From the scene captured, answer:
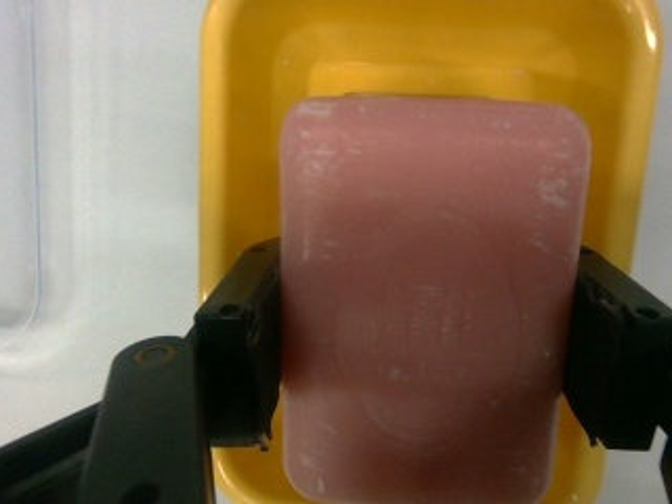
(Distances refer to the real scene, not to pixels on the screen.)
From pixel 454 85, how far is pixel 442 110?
5.3 centimetres

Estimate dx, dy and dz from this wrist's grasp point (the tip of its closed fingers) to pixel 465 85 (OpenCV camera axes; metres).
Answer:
(0.016, -0.049, 0.002)

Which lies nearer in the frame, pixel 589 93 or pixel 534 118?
pixel 534 118

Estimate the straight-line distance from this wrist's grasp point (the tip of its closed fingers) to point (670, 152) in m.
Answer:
0.080

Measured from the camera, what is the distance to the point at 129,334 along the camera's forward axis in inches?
5.87

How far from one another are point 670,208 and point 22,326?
199 mm

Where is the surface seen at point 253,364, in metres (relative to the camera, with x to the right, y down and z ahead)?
(-0.012, 0.017, 0.069)

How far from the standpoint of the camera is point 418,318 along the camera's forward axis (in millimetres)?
68

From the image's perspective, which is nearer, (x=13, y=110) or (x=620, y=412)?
(x=620, y=412)

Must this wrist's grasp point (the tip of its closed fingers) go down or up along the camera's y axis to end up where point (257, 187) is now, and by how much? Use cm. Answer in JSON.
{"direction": "up", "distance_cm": 2.2}

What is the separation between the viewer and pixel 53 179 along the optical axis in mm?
145

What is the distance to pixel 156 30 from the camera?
5.21 inches

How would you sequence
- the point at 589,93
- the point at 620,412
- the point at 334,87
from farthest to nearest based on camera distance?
the point at 334,87, the point at 589,93, the point at 620,412

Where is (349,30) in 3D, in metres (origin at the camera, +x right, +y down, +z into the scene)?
(0.003, -0.054, 0.110)

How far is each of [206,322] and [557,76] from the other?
94 millimetres

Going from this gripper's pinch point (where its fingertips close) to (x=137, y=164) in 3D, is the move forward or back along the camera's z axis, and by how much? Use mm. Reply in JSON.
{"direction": "forward", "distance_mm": 28}

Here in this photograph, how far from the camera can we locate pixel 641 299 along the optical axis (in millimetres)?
63

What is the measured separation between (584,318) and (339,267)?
0.039m

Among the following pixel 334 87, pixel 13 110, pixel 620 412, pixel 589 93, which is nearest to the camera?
pixel 620 412

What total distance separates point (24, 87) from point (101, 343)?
0.081 metres

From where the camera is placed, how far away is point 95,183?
0.468ft

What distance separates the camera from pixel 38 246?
14.9 cm

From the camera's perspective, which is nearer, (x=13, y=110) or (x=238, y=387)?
(x=238, y=387)

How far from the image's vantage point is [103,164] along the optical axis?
14.1 centimetres

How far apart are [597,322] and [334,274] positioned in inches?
1.56

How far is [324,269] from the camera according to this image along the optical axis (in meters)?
0.070

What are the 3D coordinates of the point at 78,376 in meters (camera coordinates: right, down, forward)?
(-0.084, 0.041, 0.155)
